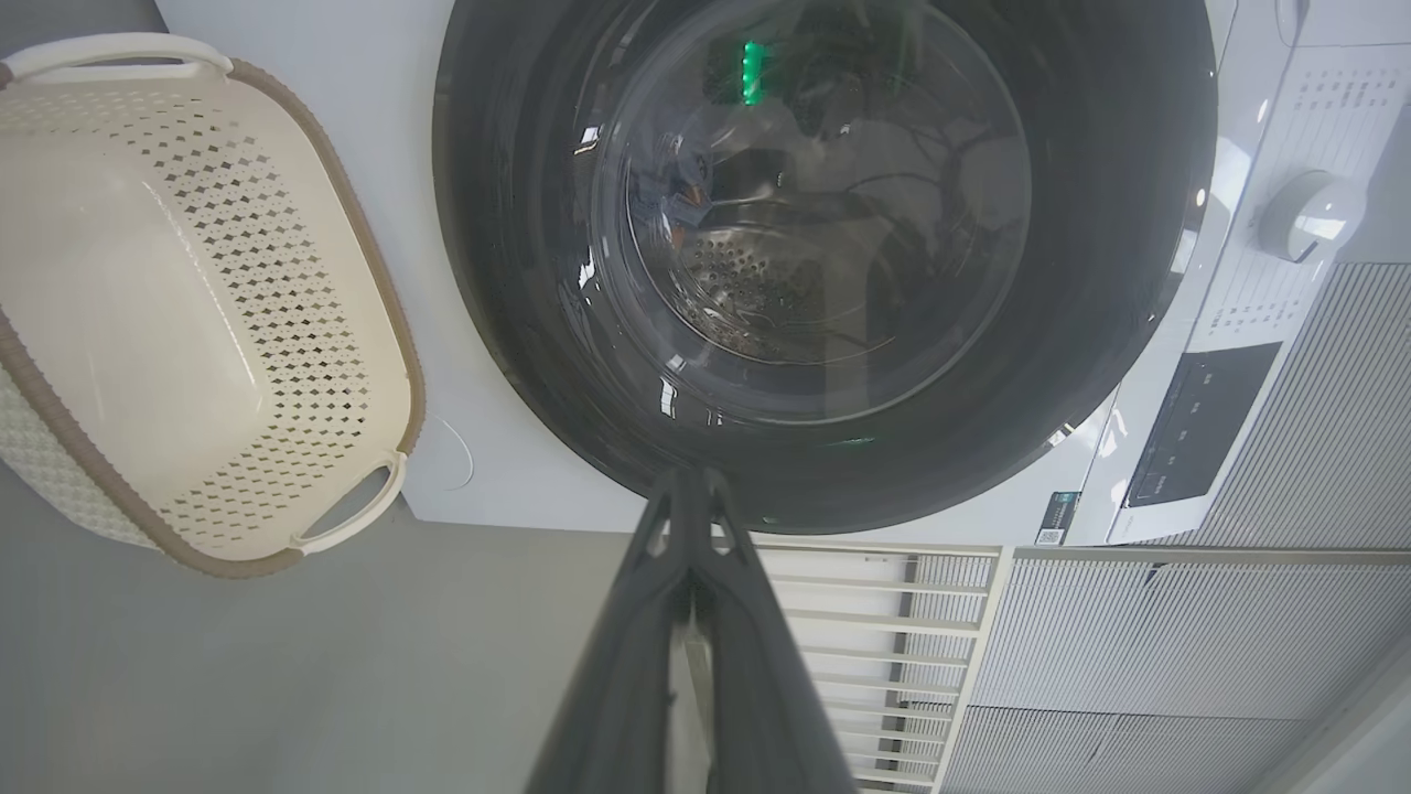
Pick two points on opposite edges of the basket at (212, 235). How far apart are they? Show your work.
Physical size ≈ 28.7 cm
Edge pixels: (212, 49), (212, 573)
Size in the image = 573 − 49 = 524 px
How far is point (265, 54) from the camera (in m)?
0.35
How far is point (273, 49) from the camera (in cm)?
34.6
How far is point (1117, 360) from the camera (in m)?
0.32
